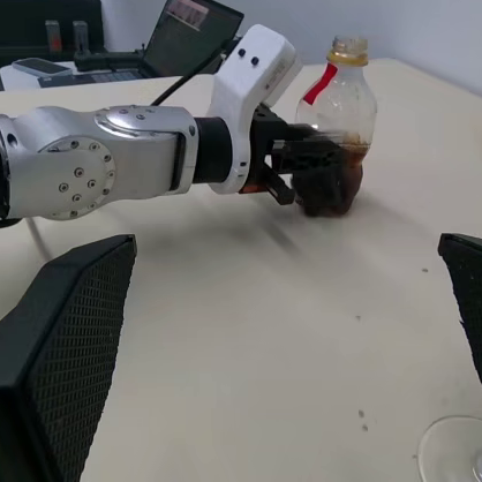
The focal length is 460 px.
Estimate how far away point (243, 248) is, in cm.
34.6
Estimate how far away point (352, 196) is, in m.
0.387
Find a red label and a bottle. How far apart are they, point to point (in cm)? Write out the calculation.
Red label: pixel (331, 72), depth ≈ 34.6 cm
Bottle: pixel (338, 104), depth ≈ 34.0 cm
Gap across the image ≈ 2.7 cm
Depth gap = 34.6 - 34.0 = 0.6 cm
Total distance = √(gap across the image² + depth gap²) = √(2.7² + 0.6²) = 2.8 cm
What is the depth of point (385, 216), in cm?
40.6
